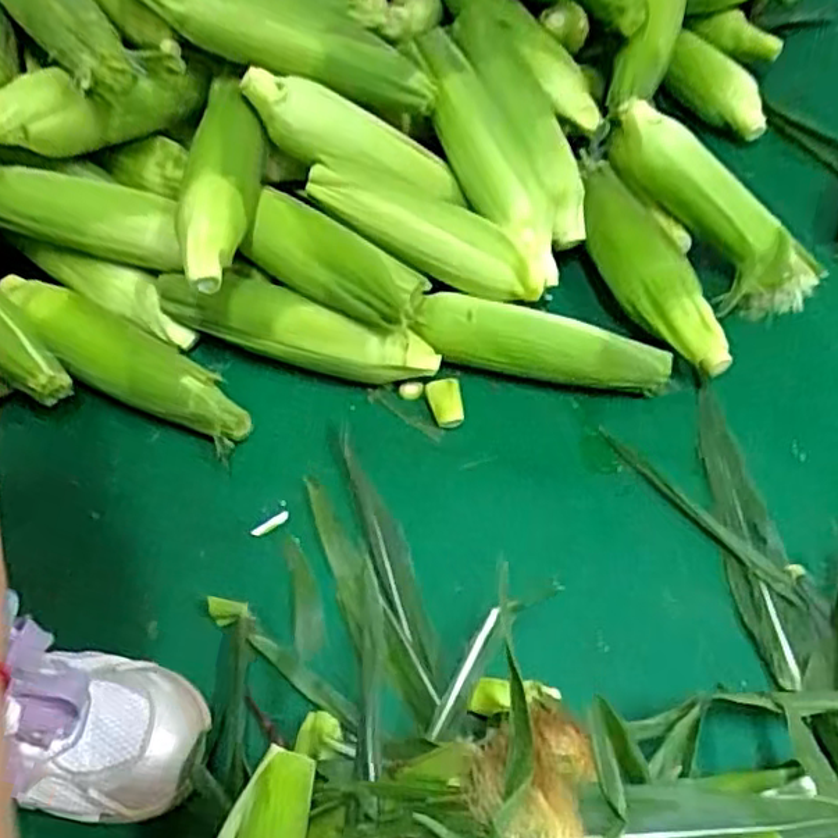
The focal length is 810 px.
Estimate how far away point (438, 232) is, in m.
0.614
